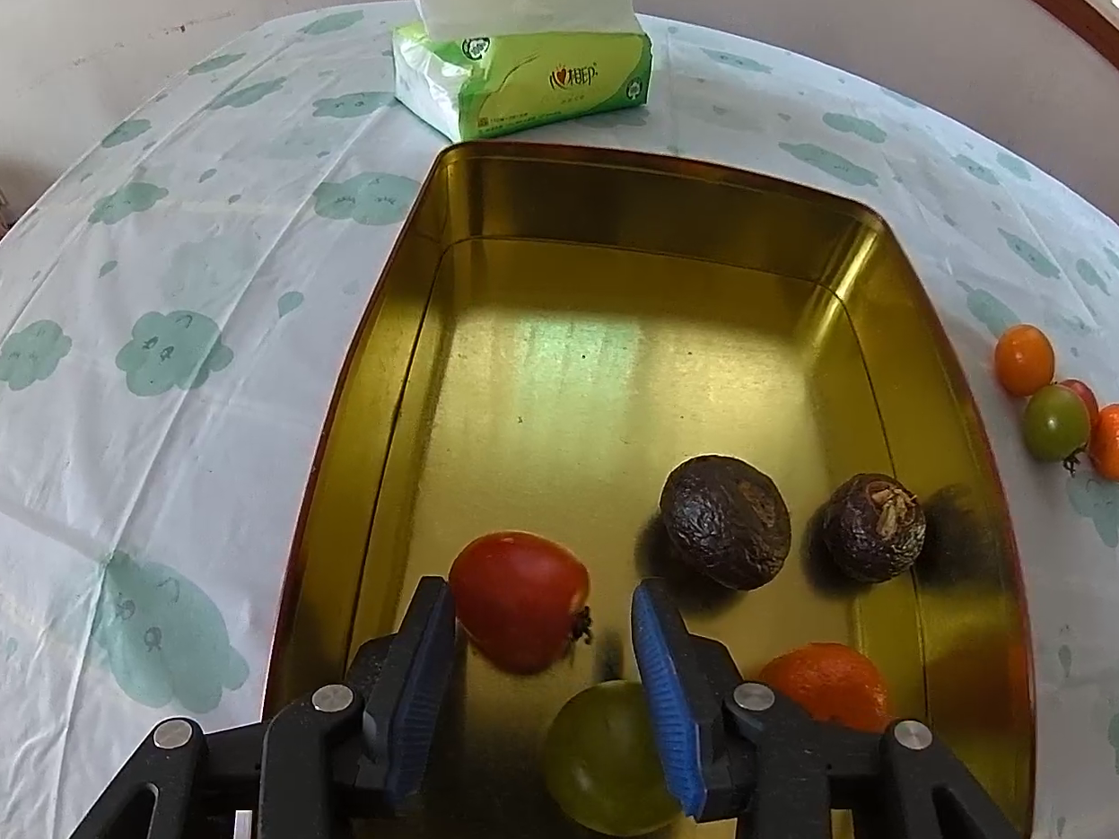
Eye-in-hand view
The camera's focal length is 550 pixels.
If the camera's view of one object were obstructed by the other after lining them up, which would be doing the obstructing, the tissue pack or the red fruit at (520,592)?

The red fruit.

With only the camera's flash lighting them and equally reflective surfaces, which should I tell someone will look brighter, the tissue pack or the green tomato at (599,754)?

The green tomato.

